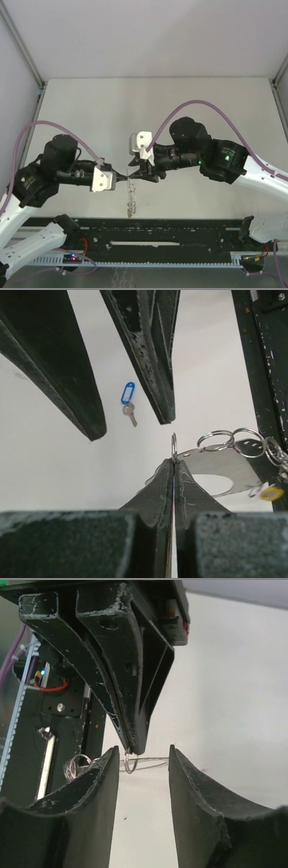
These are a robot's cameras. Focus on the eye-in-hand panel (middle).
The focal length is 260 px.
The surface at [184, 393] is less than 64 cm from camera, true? Yep
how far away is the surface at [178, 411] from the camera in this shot It's about 46.6 cm away.
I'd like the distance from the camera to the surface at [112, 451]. Approximately 51.5 cm.
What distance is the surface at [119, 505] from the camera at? It's roughly 47.7 cm from the lens.
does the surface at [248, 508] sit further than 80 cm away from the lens Nope
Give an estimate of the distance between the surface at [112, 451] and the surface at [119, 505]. Approximately 10.5 cm.
